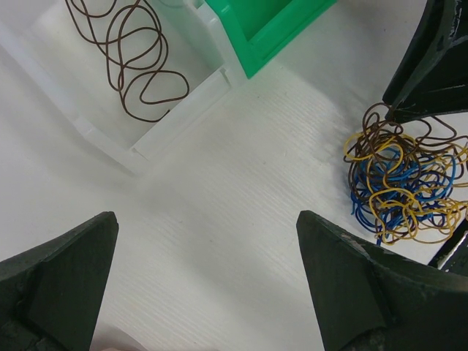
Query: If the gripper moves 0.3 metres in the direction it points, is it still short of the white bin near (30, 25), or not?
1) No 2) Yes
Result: 1)
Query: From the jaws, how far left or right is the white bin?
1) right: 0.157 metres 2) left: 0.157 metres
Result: 2)
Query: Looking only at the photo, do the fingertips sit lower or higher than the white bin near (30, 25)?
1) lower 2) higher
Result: 1)
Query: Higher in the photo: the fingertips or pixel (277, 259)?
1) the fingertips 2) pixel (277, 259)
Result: 1)
